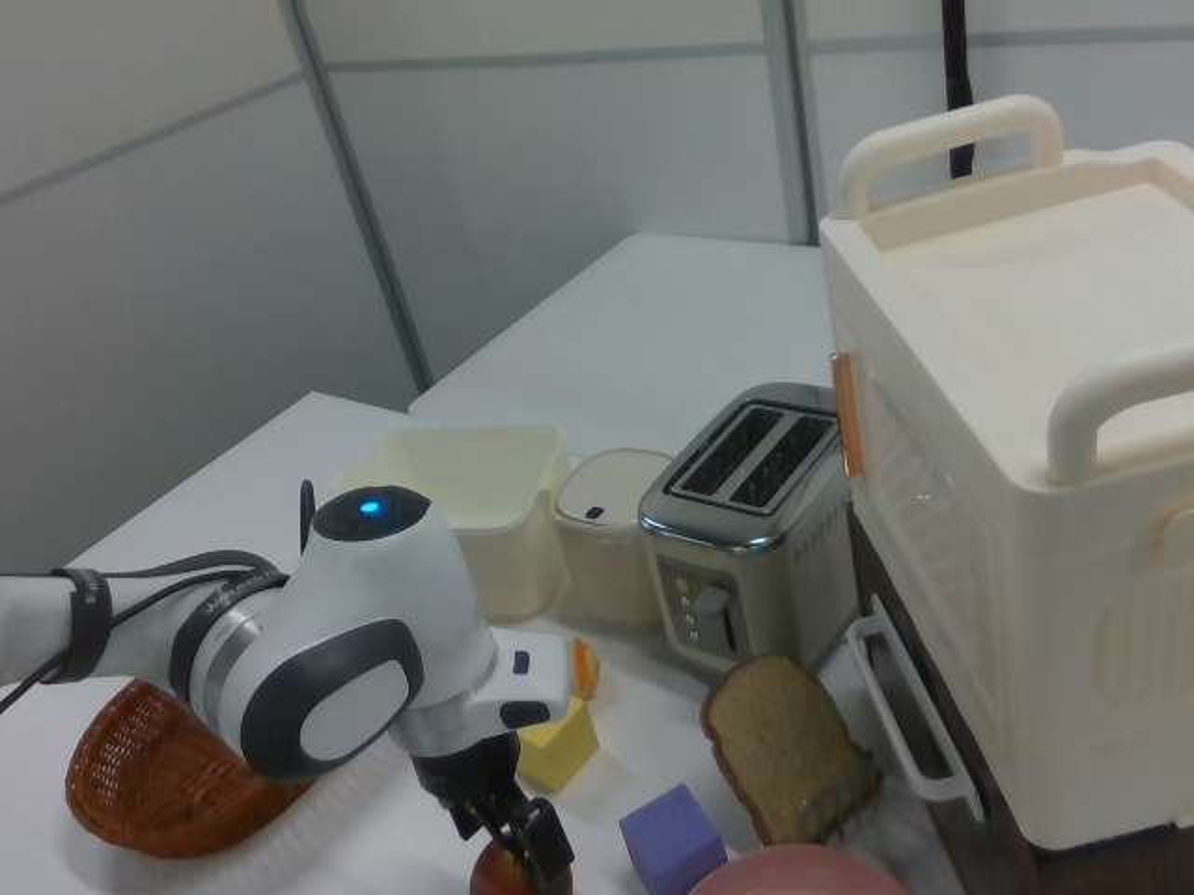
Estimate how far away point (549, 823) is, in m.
0.78
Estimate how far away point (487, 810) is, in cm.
80.2
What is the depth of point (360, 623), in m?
0.66
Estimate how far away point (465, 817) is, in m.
0.89
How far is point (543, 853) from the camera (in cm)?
78.0
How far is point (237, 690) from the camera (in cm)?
63.3
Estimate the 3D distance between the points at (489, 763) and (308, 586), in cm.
20.0
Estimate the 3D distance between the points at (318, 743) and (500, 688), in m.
0.14
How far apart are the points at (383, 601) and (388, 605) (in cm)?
0.5
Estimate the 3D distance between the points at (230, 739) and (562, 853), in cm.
26.8
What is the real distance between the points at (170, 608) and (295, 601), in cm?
9.6
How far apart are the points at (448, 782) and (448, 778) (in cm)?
0.4
